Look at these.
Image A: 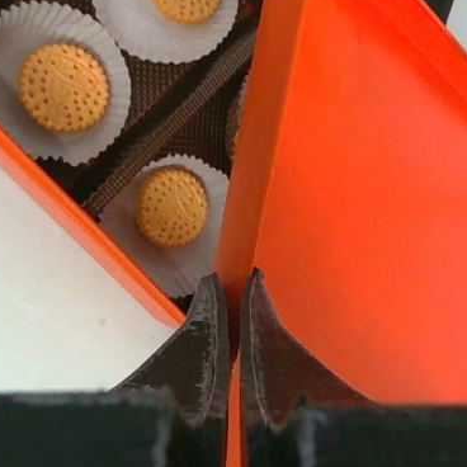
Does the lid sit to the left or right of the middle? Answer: right
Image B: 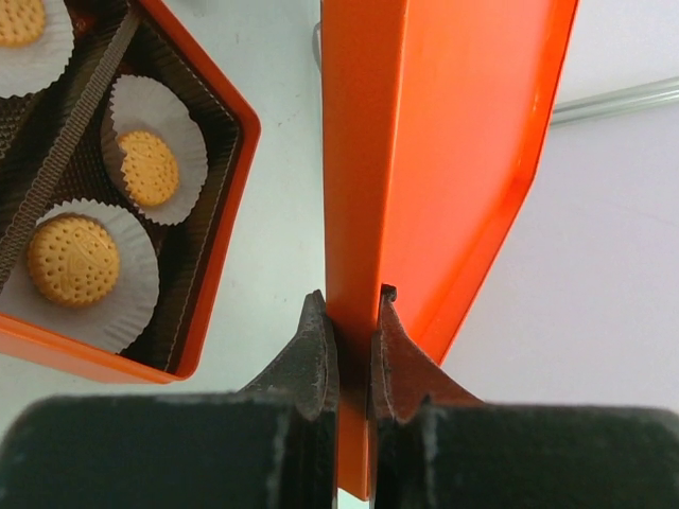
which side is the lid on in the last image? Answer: right
